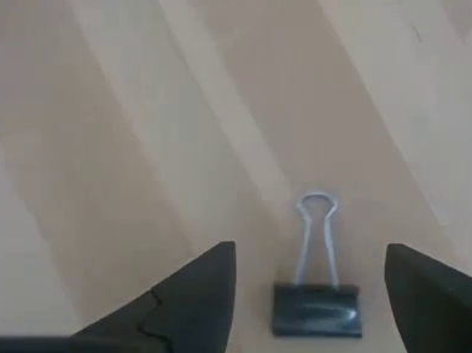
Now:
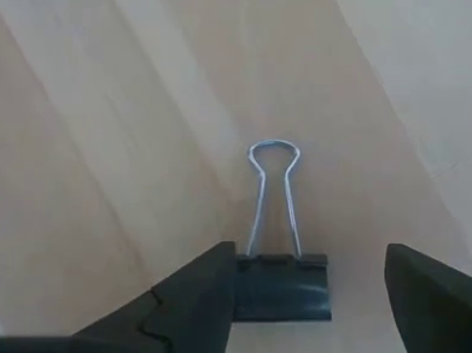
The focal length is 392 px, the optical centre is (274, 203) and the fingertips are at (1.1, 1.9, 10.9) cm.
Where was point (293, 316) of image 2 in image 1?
[328, 335]
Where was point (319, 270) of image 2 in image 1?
[350, 297]
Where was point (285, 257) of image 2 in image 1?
[324, 286]
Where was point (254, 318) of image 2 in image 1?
[293, 336]
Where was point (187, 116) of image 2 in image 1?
[249, 171]
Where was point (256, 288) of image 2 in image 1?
[298, 310]
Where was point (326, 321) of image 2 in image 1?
[356, 340]
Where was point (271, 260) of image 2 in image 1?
[312, 289]
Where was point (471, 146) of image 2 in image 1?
out of view
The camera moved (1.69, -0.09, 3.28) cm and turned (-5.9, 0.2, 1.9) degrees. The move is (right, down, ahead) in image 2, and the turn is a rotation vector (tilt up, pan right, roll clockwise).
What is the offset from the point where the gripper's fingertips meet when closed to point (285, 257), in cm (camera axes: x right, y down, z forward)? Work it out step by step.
Same point in image 1: (324, 286)
Lens distortion: small
With the camera's turn undone = (324, 286) rotated by (5.9, -0.2, -1.9) degrees = (324, 243)
Shift in x = 324 - 285 = 39 px
Pixels from centre = 324 - 274 = 50 px
Depth = (focal length * move right - pixels from centre * move ahead) / shift = (392 * 1.69 - 50 * 3.28) / 39 = (662.48 - 164) / 39 = 498.48 / 39 = 12.8 cm
Right of the camera = (x - centre x) * depth / focal length = (285 - 274) * 12.8 / 392 = 0.4 cm
Down from the camera = (y - centre y) * depth / focal length = (257 - 203) * 12.8 / 392 = 1.8 cm
Offset = (right, down, depth) - fingertips = (0.4, 1.8, 12.8) - (1.1, 1.9, 10.9) = (-0.7, -0.1, 1.9) cm
Between the fingers? no
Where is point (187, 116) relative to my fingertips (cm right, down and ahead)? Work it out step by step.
Same point in image 1: (249, 171)
Lens distortion: small
With the camera's turn undone = (249, 171) rotated by (5.9, -0.2, -1.9) degrees = (246, 131)
Shift in x = 246 - 187 = 59 px
Pixels from centre = 246 - 274 = -28 px
Depth = (focal length * move right - pixels from centre * move ahead) / shift = (392 * 1.69 - (-28) * 3.28) / 59 = (662.48 - (-91.84)) / 59 = 754.32 / 59 = 12.8 cm
Right of the camera = (x - centre x) * depth / focal length = (187 - 274) * 12.8 / 392 = -2.8 cm
Down from the camera = (y - centre y) * depth / focal length = (116 - 203) * 12.8 / 392 = -2.8 cm
Offset = (right, down, depth) - fingertips = (-2.8, -2.8, 12.8) - (1.1, 1.9, 10.9) = (-3.9, -4.7, 1.9) cm
Between the fingers? no
